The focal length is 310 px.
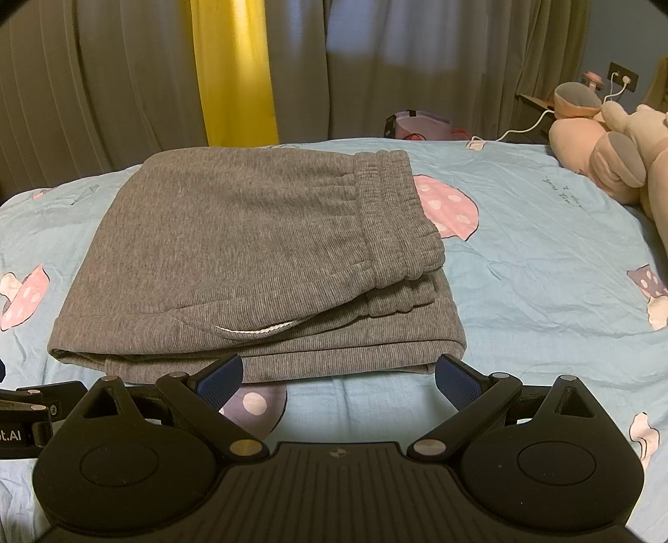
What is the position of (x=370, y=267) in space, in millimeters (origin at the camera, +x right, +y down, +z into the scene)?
(21, -14, 216)

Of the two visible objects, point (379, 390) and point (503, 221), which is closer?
point (379, 390)

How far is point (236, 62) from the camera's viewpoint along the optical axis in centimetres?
86.2

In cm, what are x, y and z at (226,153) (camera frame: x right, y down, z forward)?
(-13.9, -16.1, 33.7)

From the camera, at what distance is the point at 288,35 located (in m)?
0.83

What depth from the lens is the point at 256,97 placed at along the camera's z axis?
98.7 cm

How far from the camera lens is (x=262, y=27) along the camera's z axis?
786mm

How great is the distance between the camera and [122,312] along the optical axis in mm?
201

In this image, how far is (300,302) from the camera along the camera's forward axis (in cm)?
20.5

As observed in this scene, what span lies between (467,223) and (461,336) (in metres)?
0.20

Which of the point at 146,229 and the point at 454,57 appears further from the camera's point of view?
the point at 454,57

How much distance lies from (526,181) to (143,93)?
126.9 centimetres

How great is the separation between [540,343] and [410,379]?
0.13m

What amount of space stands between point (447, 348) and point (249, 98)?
1149 millimetres

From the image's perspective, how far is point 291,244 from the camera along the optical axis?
24.9 cm

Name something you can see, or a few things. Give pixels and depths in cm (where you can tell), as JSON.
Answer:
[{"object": "bag", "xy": [421, 125], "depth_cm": 121.0}, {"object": "white charging cable", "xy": [519, 131]}]

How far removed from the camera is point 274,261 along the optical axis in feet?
0.80

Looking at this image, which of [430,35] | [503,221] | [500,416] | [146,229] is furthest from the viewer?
[430,35]
